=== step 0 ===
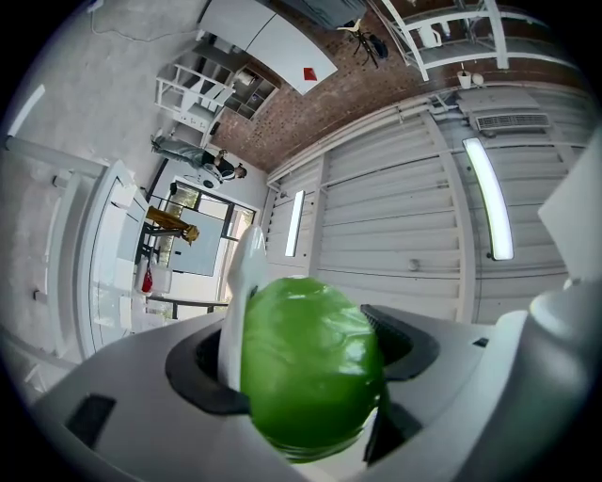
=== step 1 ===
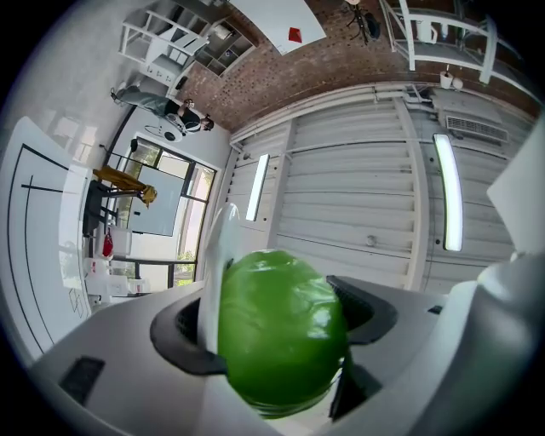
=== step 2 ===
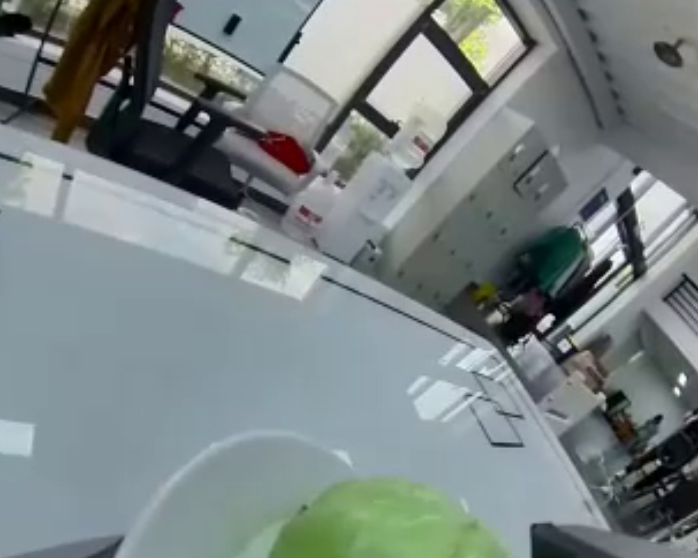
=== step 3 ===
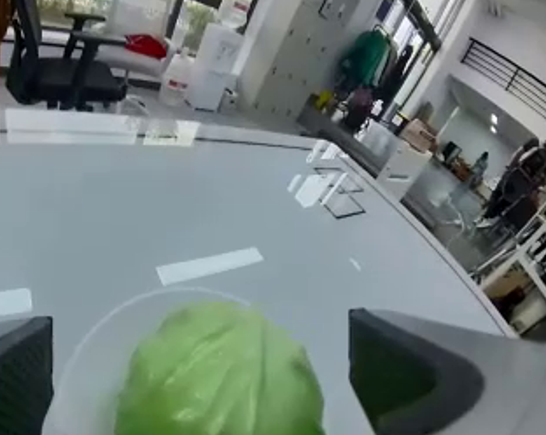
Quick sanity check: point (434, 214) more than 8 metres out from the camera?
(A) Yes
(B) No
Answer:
(B) No
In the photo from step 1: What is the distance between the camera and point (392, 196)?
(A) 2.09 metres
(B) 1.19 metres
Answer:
(B) 1.19 metres
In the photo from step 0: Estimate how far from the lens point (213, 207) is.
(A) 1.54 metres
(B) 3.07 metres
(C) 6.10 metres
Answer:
(B) 3.07 metres
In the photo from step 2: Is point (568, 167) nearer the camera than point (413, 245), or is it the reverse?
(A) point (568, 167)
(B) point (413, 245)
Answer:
(B) point (413, 245)
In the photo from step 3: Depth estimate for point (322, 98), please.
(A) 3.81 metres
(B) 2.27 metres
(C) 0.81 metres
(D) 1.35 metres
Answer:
(A) 3.81 metres
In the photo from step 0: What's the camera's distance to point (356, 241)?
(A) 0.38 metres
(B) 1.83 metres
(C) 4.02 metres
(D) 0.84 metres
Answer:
(B) 1.83 metres
